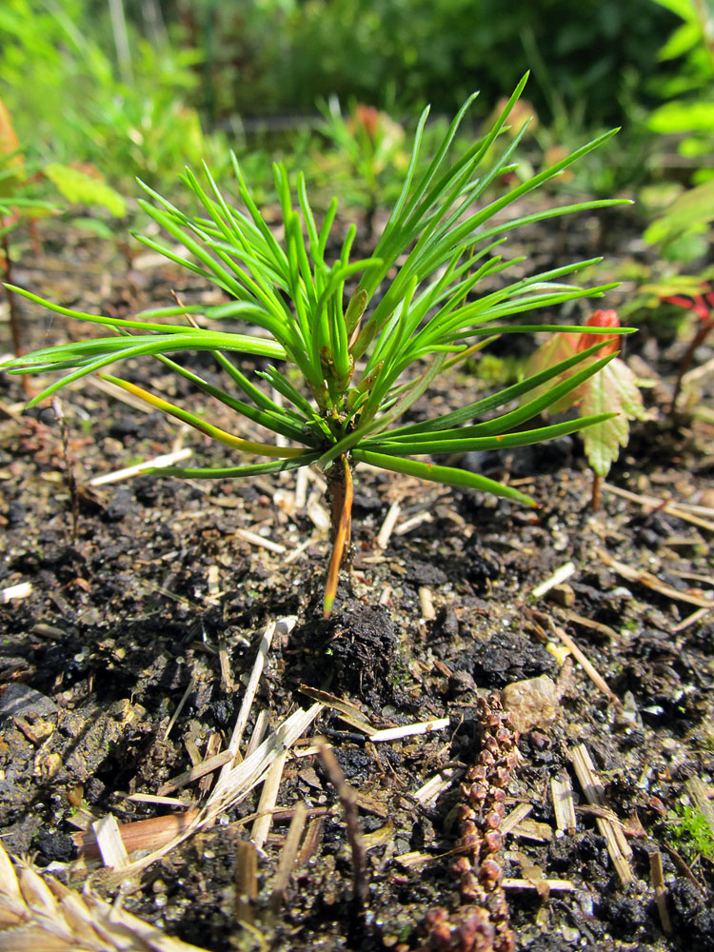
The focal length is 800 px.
Query: How wide is the wood chip seen at x=231, y=786 from the gripper's point of view? Tell me briefly.
Result: Approximately 0.4 centimeters.
Query: Which one is more in the foreground, the wood chip seen at x=231, y=786 or the tiny seedling in background seen at x=597, y=392? Answer in a sentence.
Result: The wood chip is nearer the lens.
Query: Which one is farther, camera-wise: the thin brown twig in soil seen at x=348, y=820 or the twig seen at x=253, y=685? Tell me briefly.
Result: the twig
Query: Measure longest side of the tiny seedling in background seen at x=597, y=392. Answer in a sentence.
Result: I make the tiny seedling in background seen at x=597, y=392 about 3.0 centimeters.
